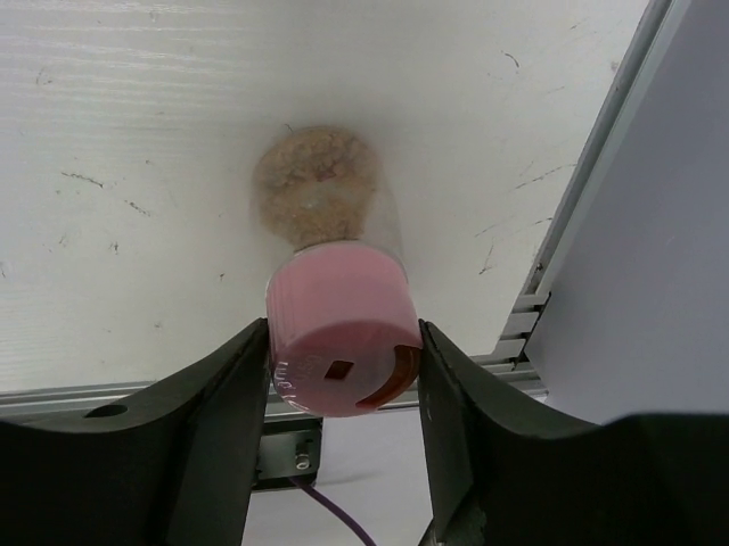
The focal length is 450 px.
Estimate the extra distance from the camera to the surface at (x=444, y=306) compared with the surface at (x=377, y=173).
7.4 centimeters more distance.
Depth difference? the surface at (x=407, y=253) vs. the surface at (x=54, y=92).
Around 8.5 centimeters deeper.
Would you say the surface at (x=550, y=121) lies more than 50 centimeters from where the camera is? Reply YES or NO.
NO.
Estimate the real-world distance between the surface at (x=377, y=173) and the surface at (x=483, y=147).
My estimate is 5.2 centimeters.
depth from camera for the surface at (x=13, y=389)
It's roughly 26.2 centimeters from the lens.
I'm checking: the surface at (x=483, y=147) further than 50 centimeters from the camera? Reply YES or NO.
NO.
